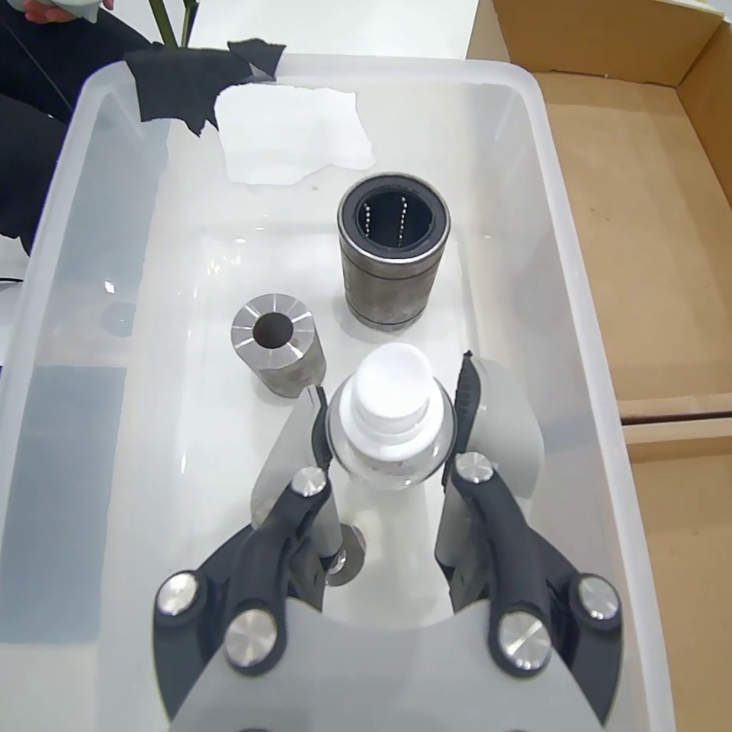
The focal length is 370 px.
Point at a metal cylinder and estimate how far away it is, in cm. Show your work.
Pixel: (394, 222)
Edges: (388, 174), (405, 326)
Size in the image = sqrt((405 - 388)**2 + (326 - 174)**2) = 153 px
Real size ~ 7.8 cm
Depth = focal length * real size / size in the image = 370 * 7.8 / 153 = 18.9 cm
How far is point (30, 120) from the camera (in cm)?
35.1
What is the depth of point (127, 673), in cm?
16.5
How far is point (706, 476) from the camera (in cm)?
21.0
